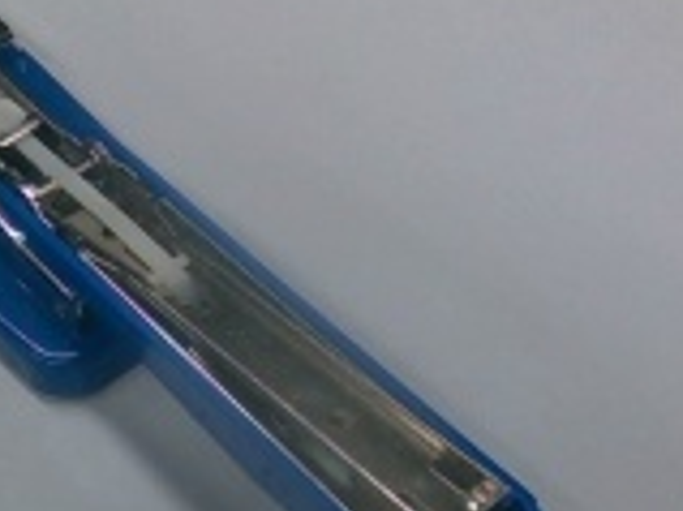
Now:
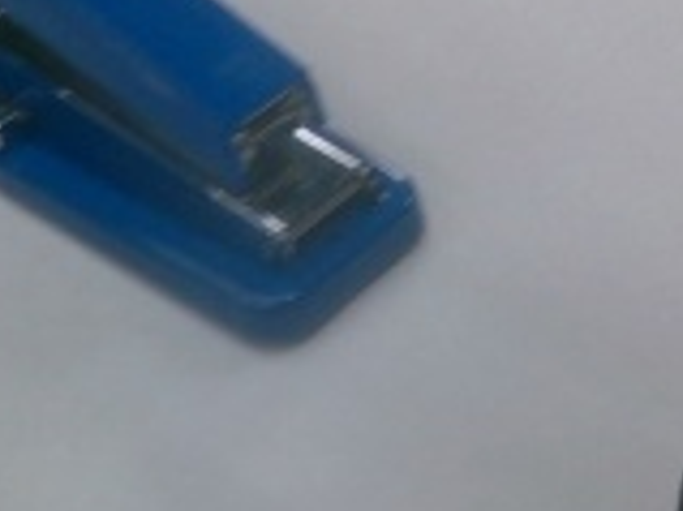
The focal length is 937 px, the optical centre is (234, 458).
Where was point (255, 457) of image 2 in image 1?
[25, 510]
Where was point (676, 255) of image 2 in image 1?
[461, 346]
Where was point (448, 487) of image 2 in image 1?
out of view
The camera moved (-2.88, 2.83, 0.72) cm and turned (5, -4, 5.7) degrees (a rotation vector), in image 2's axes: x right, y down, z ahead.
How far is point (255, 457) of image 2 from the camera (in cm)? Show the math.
In image 1: (25, 510)
Lens distortion: small
Corrected for the turn = (25, 510) rotated by (-5, 4, -5.7) degrees = (101, 609)
Disparity in x = 101 − 255 = -154 px
Pixels from centre = 101 − 234 = -133 px
Depth = (focal length × move right − pixels from centre × move ahead) ÷ disparity = (937 × (-2.88) − (-133) × 0.72) ÷ (-154) = (-2698.56 − (-95.76)) ÷ (-154) = -2602.8 ÷ (-154) = 16.9 cm
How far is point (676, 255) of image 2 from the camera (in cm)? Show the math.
In image 1: (461, 346)
Lens distortion: small
Corrected for the turn = (461, 346) rotated by (-5, 4, -5.7) degrees = (521, 401)
Disparity in x = 521 − 676 = -155 px
Pixels from centre = 521 − 234 = 287 px
Depth = (focal length × move right − pixels from centre × move ahead) ÷ disparity = (937 × (-2.88) − 287 × 0.72) ÷ (-155) = (-2698.56 − 206.64) ÷ (-155) = -2905.2 ÷ (-155) = 18.7 cm
